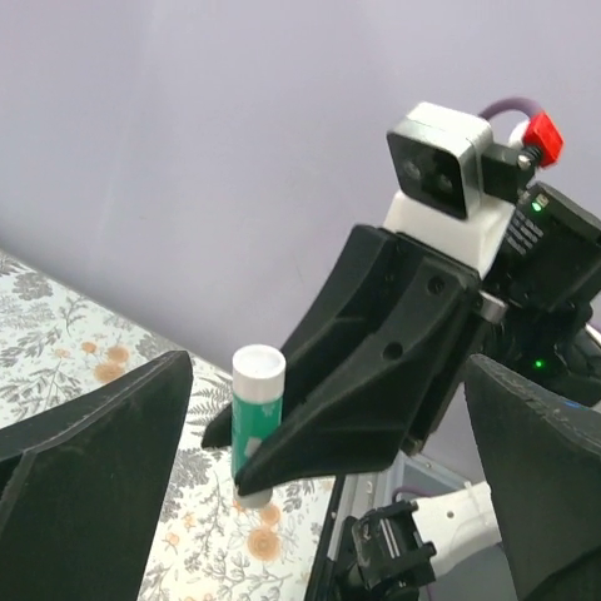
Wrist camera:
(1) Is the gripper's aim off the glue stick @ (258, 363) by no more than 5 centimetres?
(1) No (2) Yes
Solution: (2) Yes
